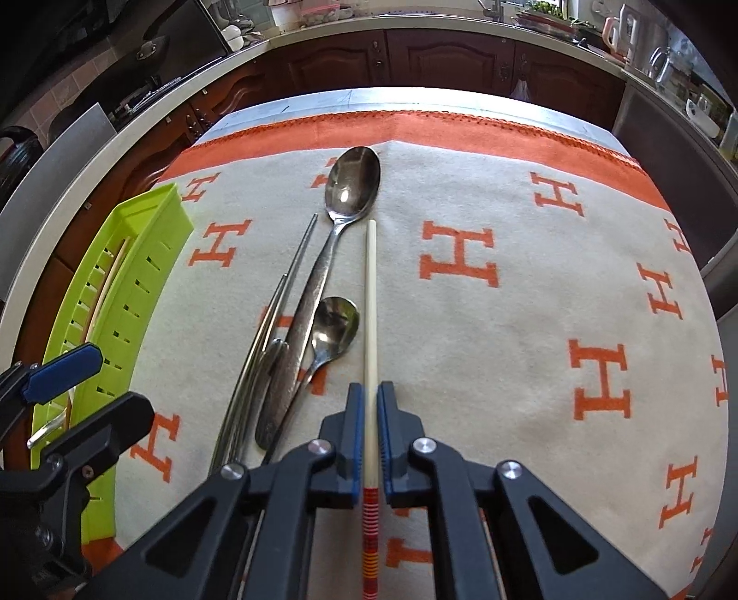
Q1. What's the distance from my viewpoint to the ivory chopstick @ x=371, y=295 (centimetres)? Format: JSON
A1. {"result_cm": 15.2}

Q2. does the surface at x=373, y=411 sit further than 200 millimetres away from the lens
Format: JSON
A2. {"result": false}

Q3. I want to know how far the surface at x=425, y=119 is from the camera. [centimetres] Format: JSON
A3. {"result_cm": 23.8}

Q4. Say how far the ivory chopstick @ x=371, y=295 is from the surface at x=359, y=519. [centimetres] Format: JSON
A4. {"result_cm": 11.4}

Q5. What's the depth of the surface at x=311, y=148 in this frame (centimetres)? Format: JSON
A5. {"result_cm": 23.4}

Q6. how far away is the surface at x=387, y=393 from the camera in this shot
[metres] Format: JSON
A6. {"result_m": 0.112}

